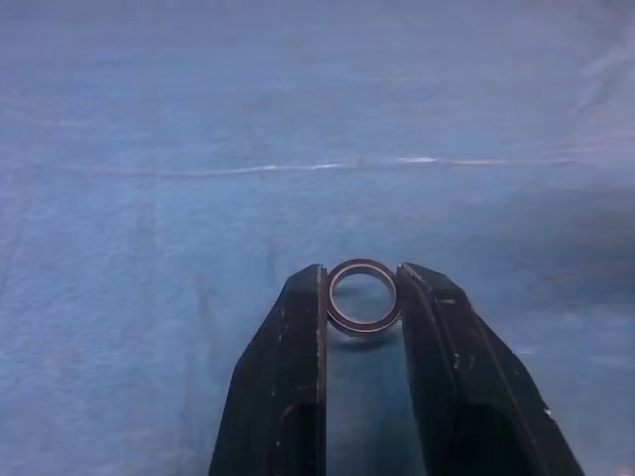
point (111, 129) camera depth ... 0.165 m
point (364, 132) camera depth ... 0.174 m
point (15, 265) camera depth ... 0.116 m
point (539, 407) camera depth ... 0.060 m
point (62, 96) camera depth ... 0.180 m
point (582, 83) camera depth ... 0.226 m
